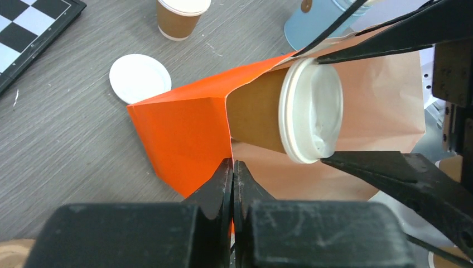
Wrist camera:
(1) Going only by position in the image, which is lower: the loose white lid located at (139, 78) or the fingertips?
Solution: The fingertips.
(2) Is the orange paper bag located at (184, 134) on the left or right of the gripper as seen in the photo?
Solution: left
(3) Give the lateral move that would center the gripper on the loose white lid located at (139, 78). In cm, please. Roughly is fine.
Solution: left: 15
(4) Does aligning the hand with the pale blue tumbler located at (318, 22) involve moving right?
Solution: Yep.
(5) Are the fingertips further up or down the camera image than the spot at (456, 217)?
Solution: Up.
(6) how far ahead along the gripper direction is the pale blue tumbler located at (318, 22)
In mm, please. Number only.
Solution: 396
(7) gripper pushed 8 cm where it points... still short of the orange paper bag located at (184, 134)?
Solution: Nope.
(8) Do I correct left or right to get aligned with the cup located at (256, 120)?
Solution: right
